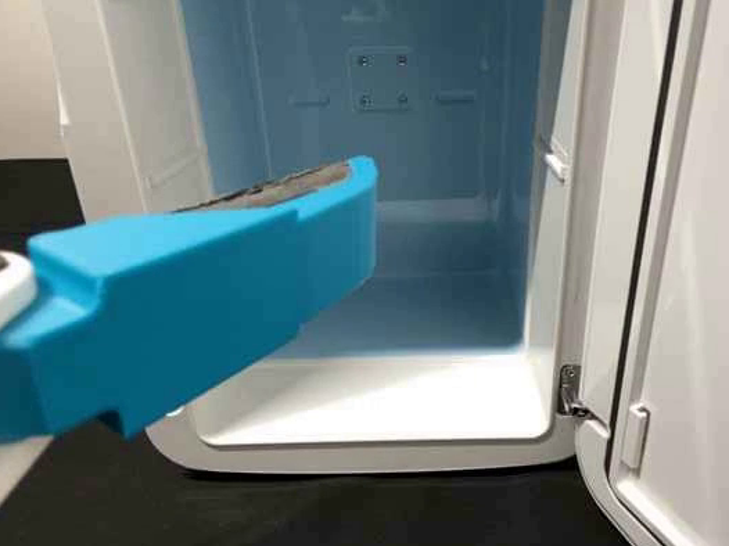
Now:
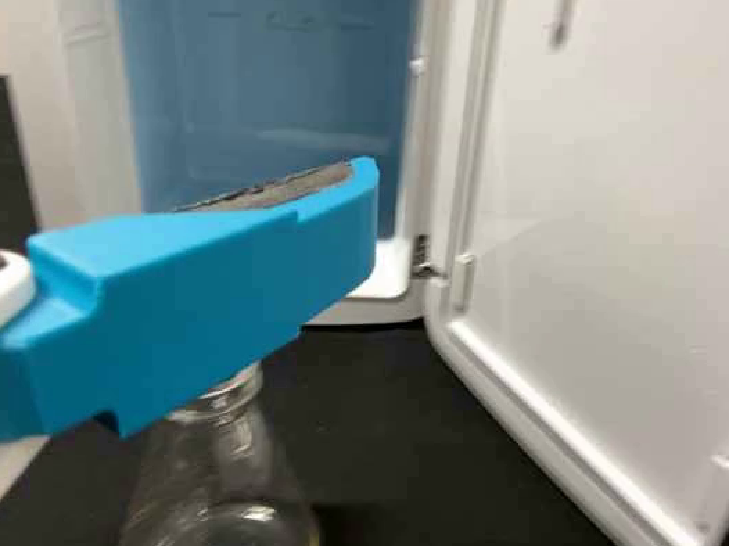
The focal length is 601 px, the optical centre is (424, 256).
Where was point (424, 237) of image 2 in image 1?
[574, 367]
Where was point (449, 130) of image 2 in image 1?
[608, 248]
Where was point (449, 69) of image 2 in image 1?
[604, 173]
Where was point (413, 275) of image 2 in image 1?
[559, 411]
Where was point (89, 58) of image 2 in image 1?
[172, 192]
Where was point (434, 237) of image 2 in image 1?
[588, 368]
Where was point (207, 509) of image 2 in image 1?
out of view
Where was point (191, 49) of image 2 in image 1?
[277, 143]
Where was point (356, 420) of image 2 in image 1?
out of view
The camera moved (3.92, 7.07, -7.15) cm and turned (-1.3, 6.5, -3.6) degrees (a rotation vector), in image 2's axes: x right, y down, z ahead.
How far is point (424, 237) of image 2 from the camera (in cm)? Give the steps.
Same point in image 1: (574, 367)
Lens distortion: small
With the camera's turn undone = (574, 367) rotated by (1.3, -6.5, 3.6) degrees = (496, 358)
Disparity in y = 358 - 237 = 121 px
Pixels from centre = 358 - 256 = 102 px
Depth = (focal length × move down - pixels from centre × move ahead) / disparity = (601 × 7.07 - 102 × (-7.15)) / 121 = (4249.07 - (-729.3)) / 121 = 4978.37 / 121 = 41.1 cm
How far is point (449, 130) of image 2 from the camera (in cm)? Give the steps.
Same point in image 1: (608, 248)
Lens distortion: small
With the camera's turn undone = (608, 248) rotated by (1.3, -6.5, 3.6) degrees = (536, 244)
Disparity in y = 244 - 130 = 114 px
Pixels from centre = 244 - 256 = -12 px
Depth = (focal length × move down - pixels from centre × move ahead) / disparity = (601 × 7.07 - (-12) × (-7.15)) / 114 = (4249.07 - 85.8) / 114 = 4163.27 / 114 = 36.5 cm
